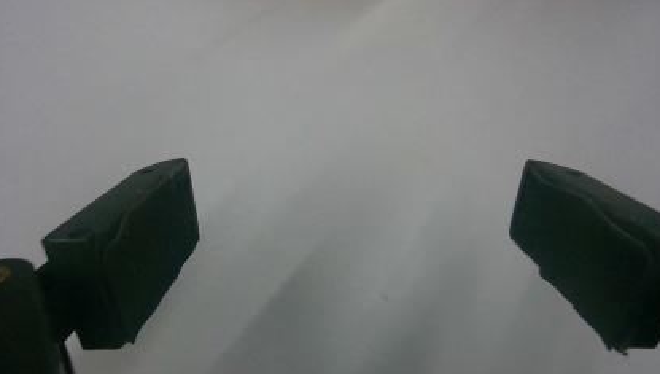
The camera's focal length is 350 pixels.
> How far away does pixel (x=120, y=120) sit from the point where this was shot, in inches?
Roughly 7 in from the viewpoint.
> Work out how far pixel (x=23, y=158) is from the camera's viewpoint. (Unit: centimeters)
Somewhere near 16 cm.
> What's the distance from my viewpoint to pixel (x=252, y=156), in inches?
I'd estimate 6 in.
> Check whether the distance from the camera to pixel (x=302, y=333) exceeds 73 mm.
yes
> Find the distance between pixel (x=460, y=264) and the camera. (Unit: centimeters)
14 cm or so.
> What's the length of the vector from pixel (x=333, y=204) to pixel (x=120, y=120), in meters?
Around 0.12 m.
